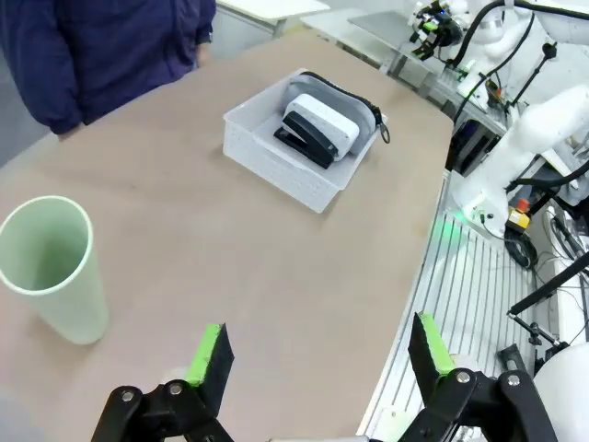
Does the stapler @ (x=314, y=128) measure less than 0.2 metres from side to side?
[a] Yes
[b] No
a
